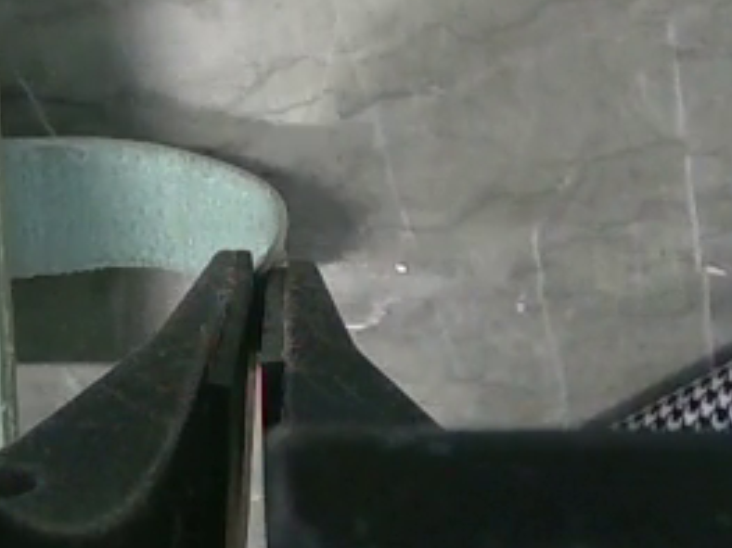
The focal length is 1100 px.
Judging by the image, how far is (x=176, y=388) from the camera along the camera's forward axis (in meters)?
0.099

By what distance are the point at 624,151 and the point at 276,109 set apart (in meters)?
0.051

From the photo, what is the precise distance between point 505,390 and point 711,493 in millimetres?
142

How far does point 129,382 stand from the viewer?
0.100m

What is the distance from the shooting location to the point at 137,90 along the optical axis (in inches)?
6.63

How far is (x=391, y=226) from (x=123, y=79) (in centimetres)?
4.8

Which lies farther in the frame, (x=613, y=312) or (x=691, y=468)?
(x=613, y=312)

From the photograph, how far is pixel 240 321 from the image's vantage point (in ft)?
0.395

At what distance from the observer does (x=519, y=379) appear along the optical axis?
17.5cm

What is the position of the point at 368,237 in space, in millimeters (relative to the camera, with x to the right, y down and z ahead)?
(0, -6, 170)

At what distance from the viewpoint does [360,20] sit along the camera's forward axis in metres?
0.156

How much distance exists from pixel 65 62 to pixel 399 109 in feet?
0.178

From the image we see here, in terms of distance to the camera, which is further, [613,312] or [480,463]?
[613,312]

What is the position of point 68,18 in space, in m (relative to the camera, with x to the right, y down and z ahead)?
(-0.047, -0.040, 0.166)

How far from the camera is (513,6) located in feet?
0.492

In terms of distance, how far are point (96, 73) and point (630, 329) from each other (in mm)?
91

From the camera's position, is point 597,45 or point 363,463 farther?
point 597,45

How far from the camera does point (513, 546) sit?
33 mm

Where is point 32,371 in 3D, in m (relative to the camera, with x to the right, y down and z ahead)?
(-0.060, 0.017, 0.198)

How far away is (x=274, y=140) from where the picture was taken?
0.167m
